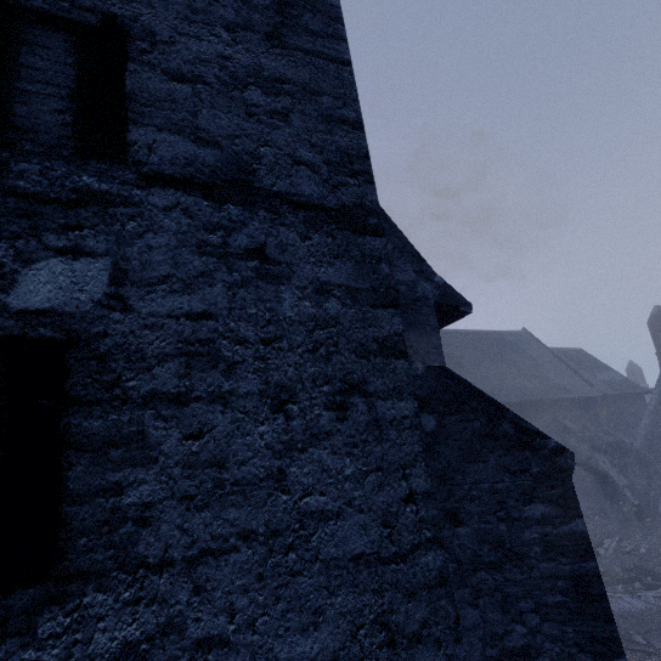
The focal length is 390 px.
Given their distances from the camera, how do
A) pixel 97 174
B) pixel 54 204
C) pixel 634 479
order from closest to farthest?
1. pixel 54 204
2. pixel 97 174
3. pixel 634 479

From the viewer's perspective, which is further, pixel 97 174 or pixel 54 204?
pixel 97 174

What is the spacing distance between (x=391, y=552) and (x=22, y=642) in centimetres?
134

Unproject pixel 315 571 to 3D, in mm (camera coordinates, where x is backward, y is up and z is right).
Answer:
(-1519, -982, -62)

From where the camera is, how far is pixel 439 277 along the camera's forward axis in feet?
18.9

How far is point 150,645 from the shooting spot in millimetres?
1232

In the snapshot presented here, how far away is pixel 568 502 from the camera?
168 inches

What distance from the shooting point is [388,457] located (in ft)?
5.97

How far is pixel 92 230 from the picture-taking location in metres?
1.62

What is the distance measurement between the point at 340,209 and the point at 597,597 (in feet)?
15.7

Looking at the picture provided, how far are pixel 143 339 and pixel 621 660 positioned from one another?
17.8 ft

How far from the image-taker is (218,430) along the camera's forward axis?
155 centimetres

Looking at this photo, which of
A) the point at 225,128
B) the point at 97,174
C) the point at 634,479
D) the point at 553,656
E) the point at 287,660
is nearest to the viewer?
the point at 287,660

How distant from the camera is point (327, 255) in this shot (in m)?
2.07

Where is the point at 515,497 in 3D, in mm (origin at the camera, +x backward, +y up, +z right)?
(-4418, -1937, 2132)

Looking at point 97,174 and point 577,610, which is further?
point 577,610

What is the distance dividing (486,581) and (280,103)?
502 centimetres

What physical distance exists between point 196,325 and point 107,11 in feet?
5.53

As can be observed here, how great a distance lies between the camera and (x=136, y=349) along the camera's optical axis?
60.3 inches

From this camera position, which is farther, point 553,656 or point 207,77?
point 553,656

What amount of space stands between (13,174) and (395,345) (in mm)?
1822

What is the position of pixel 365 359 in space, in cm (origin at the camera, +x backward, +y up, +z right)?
(-195, -15, 17)

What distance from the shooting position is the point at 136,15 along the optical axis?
6.82 ft
